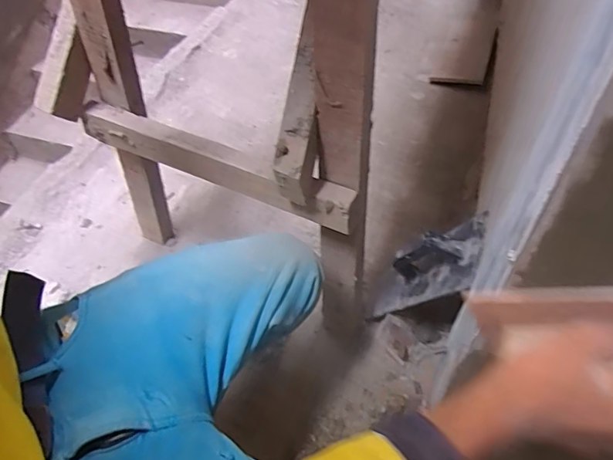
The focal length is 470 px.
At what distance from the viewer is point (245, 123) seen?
116.2cm

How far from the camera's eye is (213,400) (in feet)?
1.60

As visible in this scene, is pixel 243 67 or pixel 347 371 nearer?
pixel 347 371

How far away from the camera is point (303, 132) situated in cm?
52.9

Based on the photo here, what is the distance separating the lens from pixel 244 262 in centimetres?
55.8

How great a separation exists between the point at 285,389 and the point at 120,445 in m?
0.36

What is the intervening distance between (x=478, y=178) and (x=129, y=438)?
83.1 centimetres

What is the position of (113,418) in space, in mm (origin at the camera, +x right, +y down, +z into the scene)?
(-177, 173, 433)

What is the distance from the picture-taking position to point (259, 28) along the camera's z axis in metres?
1.48

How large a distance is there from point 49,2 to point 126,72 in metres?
1.75

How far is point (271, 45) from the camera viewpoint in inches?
55.93

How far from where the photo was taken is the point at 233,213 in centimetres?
98.5

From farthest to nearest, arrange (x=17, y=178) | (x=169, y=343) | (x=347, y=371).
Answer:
(x=17, y=178) → (x=347, y=371) → (x=169, y=343)

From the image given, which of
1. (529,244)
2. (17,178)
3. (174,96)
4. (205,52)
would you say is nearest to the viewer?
(529,244)

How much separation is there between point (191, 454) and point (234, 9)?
1470 mm

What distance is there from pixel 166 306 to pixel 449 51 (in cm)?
119.5

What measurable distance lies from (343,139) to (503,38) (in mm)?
870

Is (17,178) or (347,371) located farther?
(17,178)

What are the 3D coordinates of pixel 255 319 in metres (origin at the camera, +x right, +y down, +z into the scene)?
(-0.057, 0.099, 0.524)

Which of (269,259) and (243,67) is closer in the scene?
(269,259)

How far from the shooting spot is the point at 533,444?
52.5cm

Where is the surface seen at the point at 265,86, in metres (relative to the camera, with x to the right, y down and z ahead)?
(-0.112, -0.389, 1.275)

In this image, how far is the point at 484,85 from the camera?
1.23m
